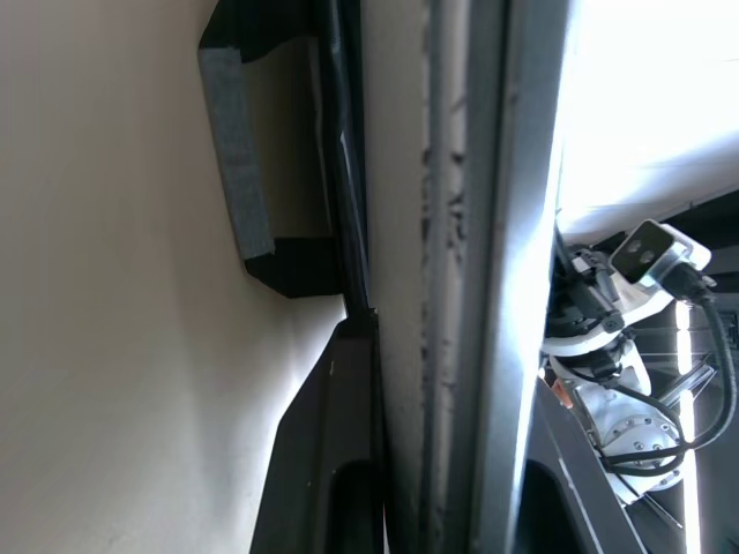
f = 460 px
### does the camera sit more than 20 cm from pixel <254, 52>
Write 1 for yes and 0 for no.
0

### What's farther from the viewpoint: pixel <188, 268> or pixel <393, 534>? Tell me briefly.
pixel <188, 268>

### I'd like the distance from the camera to pixel <113, 253>. Tell me briefly.
Somewhere near 8.0 cm.

### need distance pixel <113, 253> to pixel <149, 195>
Tell me briefly.
1.6 cm or so.

### What is the distance between pixel <262, 45> and pixel <254, 52>, measured point to point? Tell me briefly.
Looks like 0.3 cm.

### Give me the depth of pixel <315, 421>. Tell me briefly.
6.4 cm from the camera.

